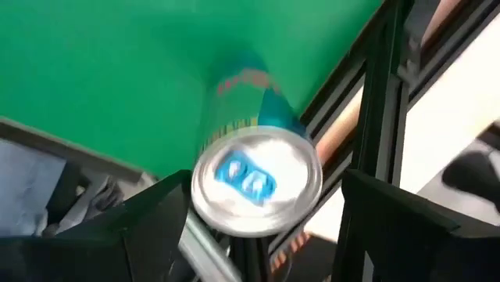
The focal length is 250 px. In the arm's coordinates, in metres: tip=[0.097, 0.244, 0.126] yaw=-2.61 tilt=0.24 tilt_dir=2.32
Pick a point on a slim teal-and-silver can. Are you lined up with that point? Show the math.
Slim teal-and-silver can: pixel (255, 176)
Going straight down, the gripper lands at: (273, 181)
Offset right in the picture ≈ -0.008 m
Offset up in the picture ≈ 0.008 m
Picture right, in the arm's axes = (cos(yaw), sin(yaw)) = (cos(-2.61), sin(-2.61)) = (-0.862, -0.507)
Picture up, in the arm's axes = (-sin(yaw), cos(yaw)) = (0.507, -0.862)
Move = offset right × picture right + offset up × picture up = -0.008 × (-0.862, -0.507) + 0.008 × (0.507, -0.862) = (0.011, -0.003) m
Goal = tip + move = (0.097, 0.244) + (0.011, -0.003) = (0.108, 0.241) m
Length of the move = √(0.011² + (-0.003)²) = 0.011 m
Lined up (within 0.02 m)? 0.011 < 0.02, so yes
